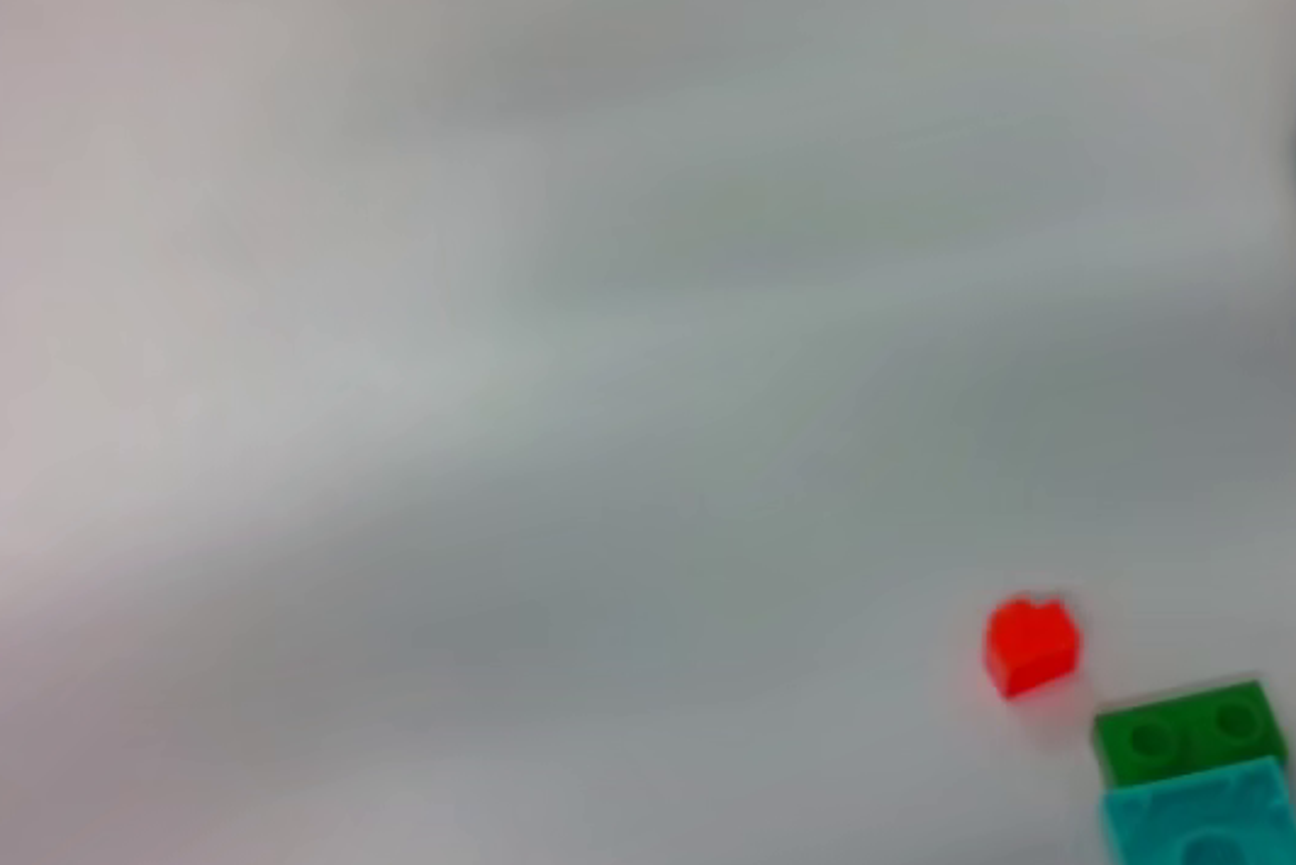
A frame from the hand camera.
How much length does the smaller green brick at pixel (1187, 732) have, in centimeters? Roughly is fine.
3 cm.
